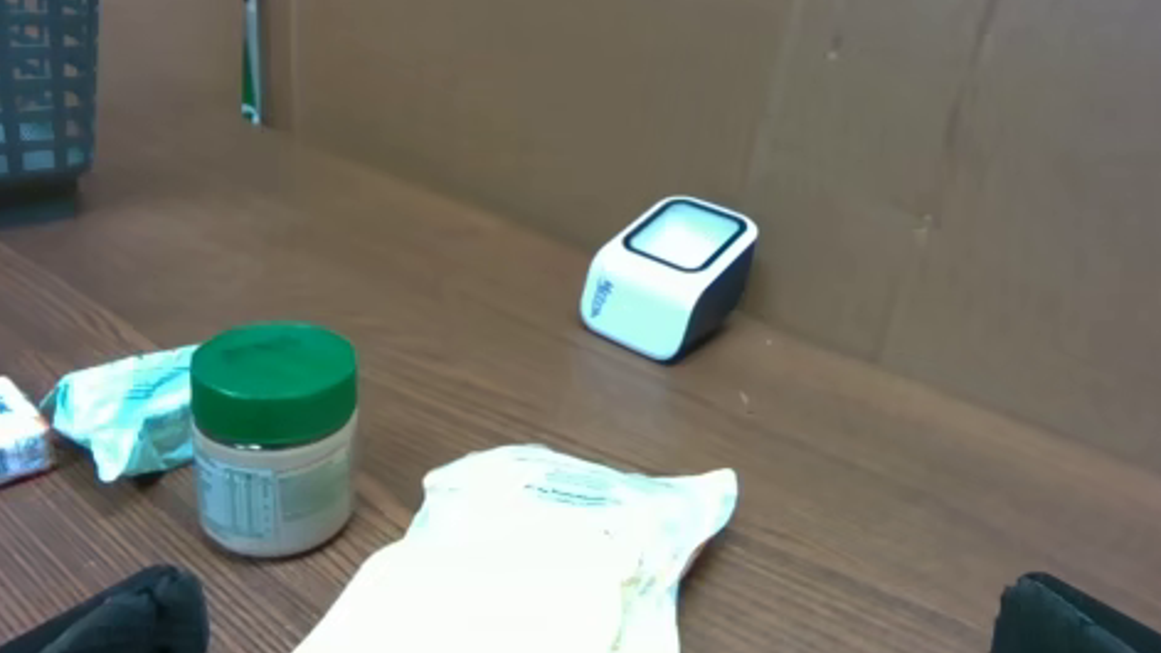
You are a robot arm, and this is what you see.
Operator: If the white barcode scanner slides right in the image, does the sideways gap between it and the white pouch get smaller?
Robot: no
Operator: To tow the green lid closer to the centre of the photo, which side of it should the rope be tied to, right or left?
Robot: right
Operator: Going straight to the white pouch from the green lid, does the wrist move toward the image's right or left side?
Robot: right
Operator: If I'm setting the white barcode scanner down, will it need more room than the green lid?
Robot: yes
